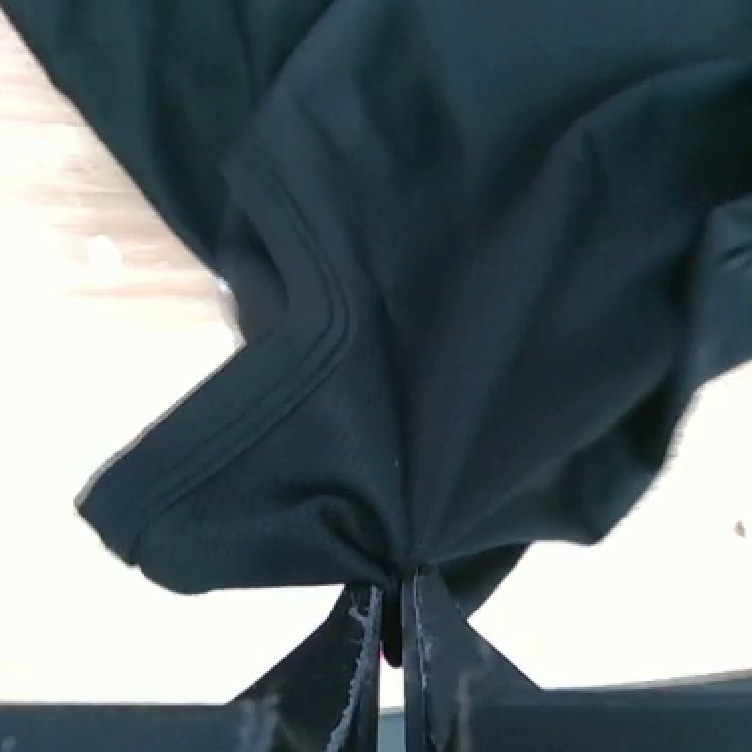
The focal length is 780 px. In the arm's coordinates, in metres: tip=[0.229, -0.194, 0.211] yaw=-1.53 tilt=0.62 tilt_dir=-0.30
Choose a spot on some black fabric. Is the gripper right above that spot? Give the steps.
Black fabric: at (495, 226)
Spot straight below the gripper: (295, 387)
Gap right in the image ~ 0.080 m
Gap up in the image ~ 0.066 m
Image right, in the arm's axes = (cos(yaw), sin(yaw)) = (cos(-1.53), sin(-1.53)) = (0.041, -0.999)
Image up, in the arm's axes = (-sin(yaw), cos(yaw)) = (0.999, 0.041)
Move = gap right * image right + gap up * image up = 0.080 * (0.041, -0.999) + 0.066 * (0.999, 0.041) = (0.069, -0.077) m
New position = tip + move = (0.229, -0.194) + (0.069, -0.077) = (0.298, -0.271) m
Distance to move = sqrt(0.069**2 + (-0.077)**2) = 0.103 m
Lined up (within 0.02 m)? 0.103 >= 0.02, so no
